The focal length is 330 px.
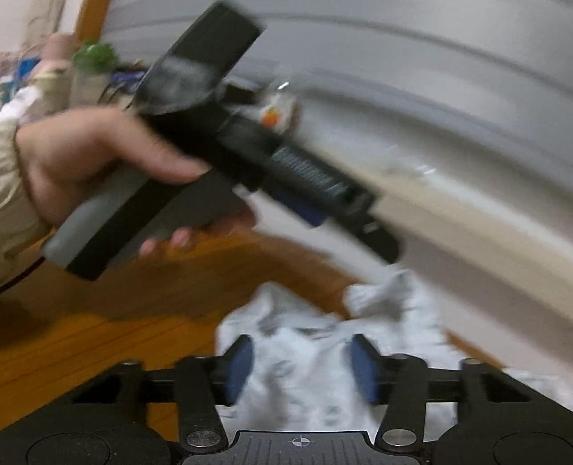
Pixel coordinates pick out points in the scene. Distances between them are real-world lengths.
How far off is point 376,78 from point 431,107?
0.257 ft

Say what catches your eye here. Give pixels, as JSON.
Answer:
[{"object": "white garment", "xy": [309, 343]}]

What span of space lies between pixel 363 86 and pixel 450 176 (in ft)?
0.496

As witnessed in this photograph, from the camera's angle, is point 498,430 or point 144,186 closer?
point 498,430

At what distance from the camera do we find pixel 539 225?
0.290 metres

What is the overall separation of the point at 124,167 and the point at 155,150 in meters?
0.028

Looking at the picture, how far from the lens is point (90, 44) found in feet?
1.490

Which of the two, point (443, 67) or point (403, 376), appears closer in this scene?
point (403, 376)

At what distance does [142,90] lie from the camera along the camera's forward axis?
130 millimetres

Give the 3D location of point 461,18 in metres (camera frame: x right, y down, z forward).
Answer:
(0.191, -0.251, 0.281)

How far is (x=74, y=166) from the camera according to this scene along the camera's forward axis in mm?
149

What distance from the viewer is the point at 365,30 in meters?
0.357

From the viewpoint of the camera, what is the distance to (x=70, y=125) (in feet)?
0.460

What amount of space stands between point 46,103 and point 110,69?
0.576 feet

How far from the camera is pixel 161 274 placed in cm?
25.4

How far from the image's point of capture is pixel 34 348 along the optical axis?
0.148 meters

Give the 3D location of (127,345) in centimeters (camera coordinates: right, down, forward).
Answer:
(-9.9, 6.7, 17.9)

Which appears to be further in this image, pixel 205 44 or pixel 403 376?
pixel 205 44
